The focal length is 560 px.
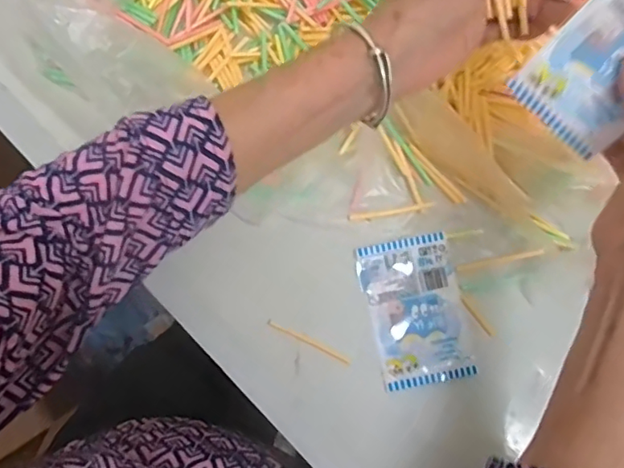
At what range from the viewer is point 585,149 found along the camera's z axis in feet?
1.06

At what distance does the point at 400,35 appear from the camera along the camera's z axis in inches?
12.16

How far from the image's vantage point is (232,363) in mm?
399

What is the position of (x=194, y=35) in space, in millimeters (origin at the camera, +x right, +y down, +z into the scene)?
(-95, -159, 454)

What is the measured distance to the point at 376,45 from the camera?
306 mm

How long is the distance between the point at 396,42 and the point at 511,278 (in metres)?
0.20

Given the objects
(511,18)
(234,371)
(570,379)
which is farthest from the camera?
(234,371)

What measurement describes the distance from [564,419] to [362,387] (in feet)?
0.47

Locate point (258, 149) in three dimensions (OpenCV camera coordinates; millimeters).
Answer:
(-31, -49, 324)

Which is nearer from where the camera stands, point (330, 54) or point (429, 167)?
point (330, 54)

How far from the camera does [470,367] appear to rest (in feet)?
1.30

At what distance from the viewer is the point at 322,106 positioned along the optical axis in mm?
321

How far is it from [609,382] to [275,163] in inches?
8.41

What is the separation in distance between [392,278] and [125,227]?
199mm

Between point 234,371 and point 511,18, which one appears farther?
point 234,371

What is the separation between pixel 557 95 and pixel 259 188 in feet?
0.70

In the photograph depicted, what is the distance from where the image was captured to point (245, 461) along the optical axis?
41.4 centimetres

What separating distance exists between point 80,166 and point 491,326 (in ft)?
0.97

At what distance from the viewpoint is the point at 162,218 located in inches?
12.49

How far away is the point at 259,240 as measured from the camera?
420 mm

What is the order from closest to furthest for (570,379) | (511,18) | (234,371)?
(570,379) → (511,18) → (234,371)

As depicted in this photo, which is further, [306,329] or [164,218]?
[306,329]

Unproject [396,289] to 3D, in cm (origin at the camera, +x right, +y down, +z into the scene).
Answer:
(6.2, 4.1, 41.4)
